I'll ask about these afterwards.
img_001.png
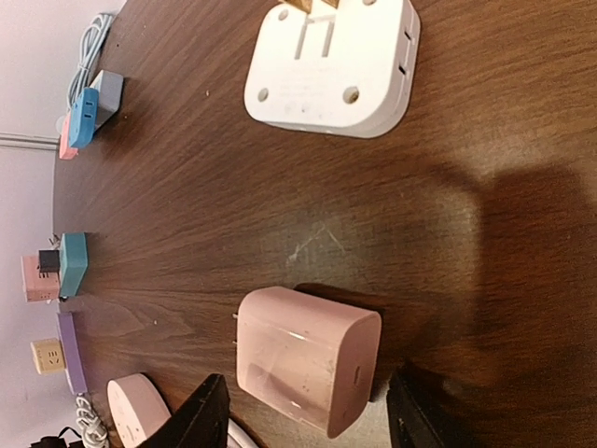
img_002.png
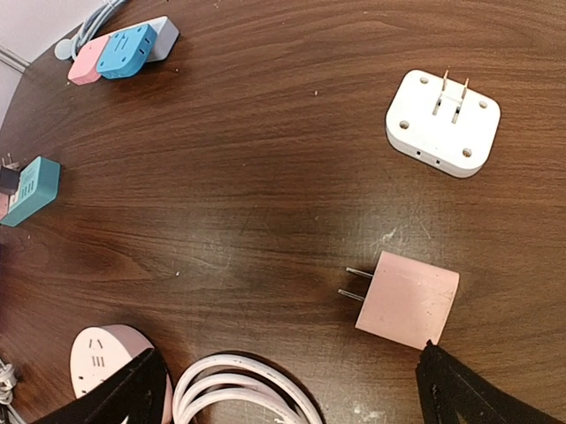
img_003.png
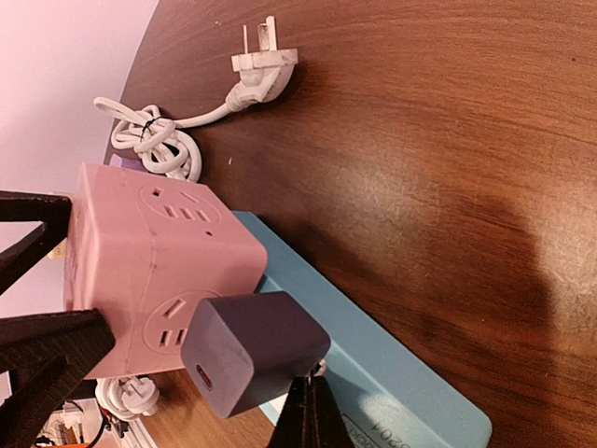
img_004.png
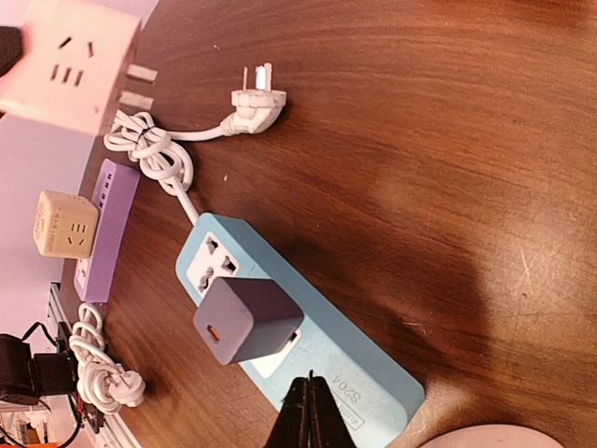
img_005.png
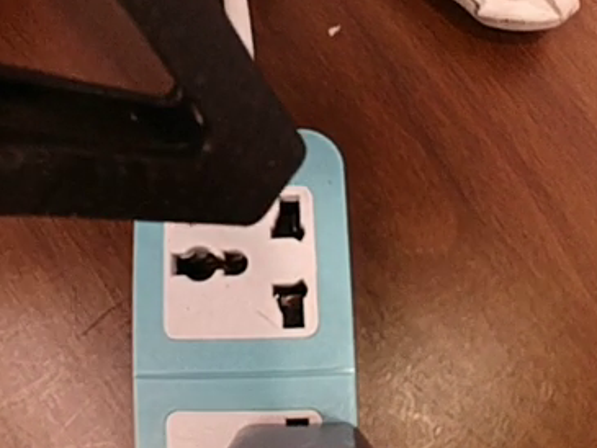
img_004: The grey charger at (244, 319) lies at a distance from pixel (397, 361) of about 79mm.
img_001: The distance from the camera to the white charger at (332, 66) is 95mm.
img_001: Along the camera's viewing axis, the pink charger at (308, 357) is 86mm out.
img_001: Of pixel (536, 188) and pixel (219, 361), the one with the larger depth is pixel (219, 361).
